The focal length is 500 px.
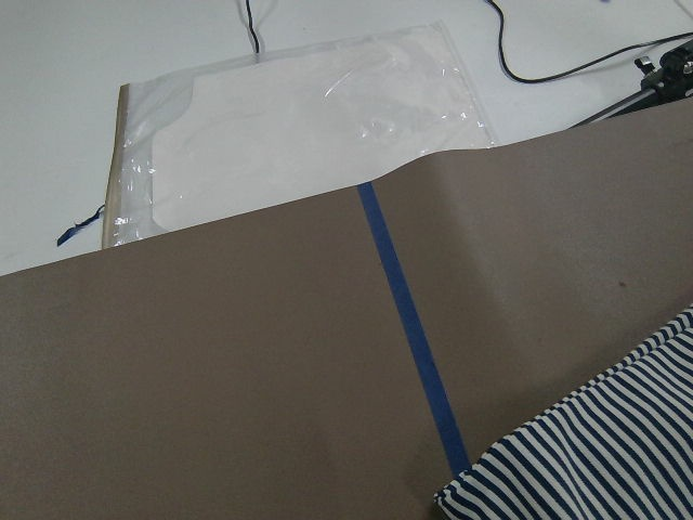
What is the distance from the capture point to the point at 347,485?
0.248m

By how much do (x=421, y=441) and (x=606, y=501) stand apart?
0.085 meters

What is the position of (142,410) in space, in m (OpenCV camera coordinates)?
(-0.113, 0.081, 0.277)

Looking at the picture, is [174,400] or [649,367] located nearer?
[649,367]

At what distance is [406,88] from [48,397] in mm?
418

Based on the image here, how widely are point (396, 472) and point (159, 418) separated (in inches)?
5.13

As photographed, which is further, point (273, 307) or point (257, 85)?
point (257, 85)

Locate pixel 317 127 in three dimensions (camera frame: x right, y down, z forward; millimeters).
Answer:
(-29, -136, 505)

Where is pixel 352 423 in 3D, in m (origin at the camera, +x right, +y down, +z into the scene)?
(0.003, 0.083, 0.262)

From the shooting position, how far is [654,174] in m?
0.318

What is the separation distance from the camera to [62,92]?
57.2 cm

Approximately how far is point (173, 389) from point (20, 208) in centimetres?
33.1

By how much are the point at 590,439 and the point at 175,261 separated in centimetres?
25.3

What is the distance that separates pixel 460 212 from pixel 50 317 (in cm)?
26.3

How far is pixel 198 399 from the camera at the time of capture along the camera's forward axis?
0.909 ft

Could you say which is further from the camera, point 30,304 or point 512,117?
point 512,117

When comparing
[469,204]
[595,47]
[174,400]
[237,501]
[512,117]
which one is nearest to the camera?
[237,501]

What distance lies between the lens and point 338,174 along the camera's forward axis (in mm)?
472

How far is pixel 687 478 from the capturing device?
0.223 m

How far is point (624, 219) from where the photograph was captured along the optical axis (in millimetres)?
305

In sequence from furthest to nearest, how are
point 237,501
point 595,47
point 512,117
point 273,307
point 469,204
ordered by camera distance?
point 595,47 > point 512,117 > point 469,204 > point 273,307 > point 237,501

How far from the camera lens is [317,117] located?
1.679 ft

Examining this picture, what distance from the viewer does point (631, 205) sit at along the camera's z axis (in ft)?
1.013
